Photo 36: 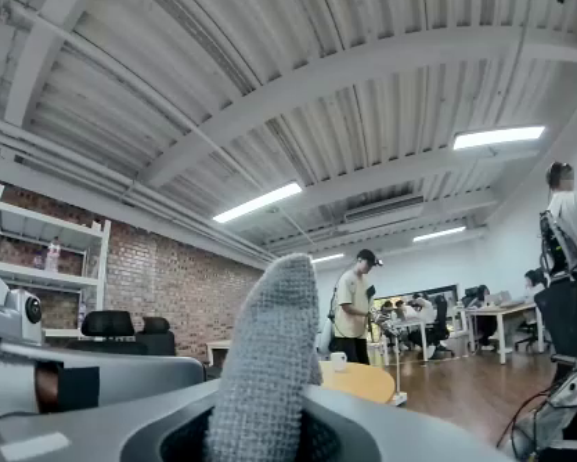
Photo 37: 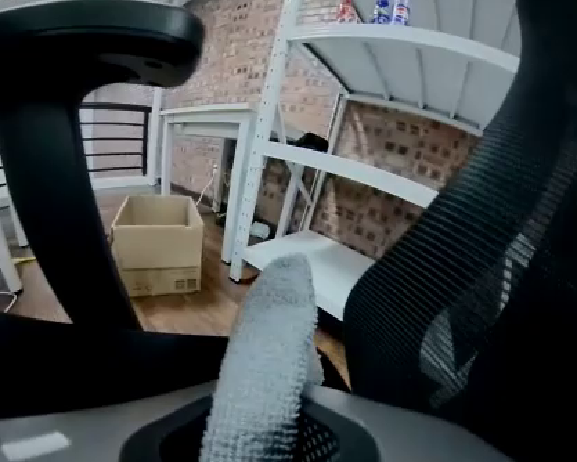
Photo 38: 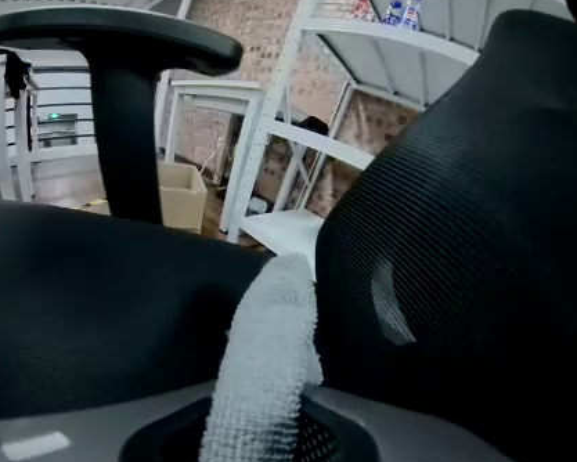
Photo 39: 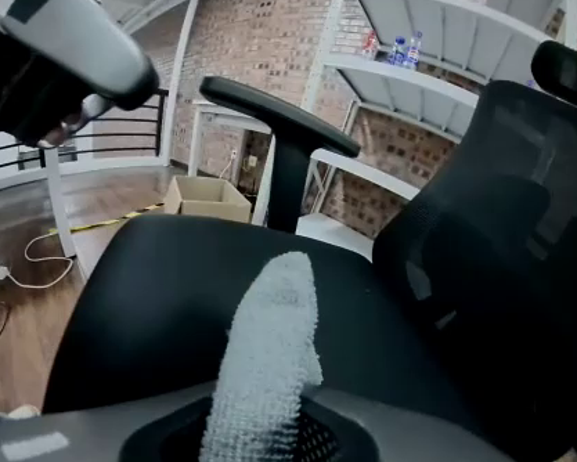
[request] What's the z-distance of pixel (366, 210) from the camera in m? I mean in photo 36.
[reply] Roughly 3.70 m.
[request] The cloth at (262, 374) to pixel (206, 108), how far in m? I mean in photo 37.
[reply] approx 1.14 m
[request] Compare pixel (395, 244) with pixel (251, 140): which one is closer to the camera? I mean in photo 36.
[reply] Should be pixel (251, 140).
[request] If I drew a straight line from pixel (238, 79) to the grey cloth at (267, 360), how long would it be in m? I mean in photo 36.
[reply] roughly 2.16 m
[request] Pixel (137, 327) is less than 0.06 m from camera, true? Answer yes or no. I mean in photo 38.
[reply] no
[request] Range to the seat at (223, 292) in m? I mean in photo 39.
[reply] Close to 0.17 m.
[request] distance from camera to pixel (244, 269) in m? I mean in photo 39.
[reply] Pixel (244, 269) sits about 0.21 m away.
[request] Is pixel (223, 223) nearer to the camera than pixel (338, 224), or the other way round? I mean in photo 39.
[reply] Pixel (223, 223), it seems.
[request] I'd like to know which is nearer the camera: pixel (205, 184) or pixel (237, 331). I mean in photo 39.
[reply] Pixel (237, 331) is nearer the lens.
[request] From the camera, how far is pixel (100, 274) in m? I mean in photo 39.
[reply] Estimated at 0.14 m.
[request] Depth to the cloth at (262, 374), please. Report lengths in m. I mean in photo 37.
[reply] Somewhere near 0.06 m.
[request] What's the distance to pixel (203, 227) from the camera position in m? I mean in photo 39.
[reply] About 0.25 m.
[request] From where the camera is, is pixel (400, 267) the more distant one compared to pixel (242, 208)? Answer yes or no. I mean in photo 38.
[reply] no
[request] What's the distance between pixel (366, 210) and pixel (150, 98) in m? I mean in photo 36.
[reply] roughly 3.47 m
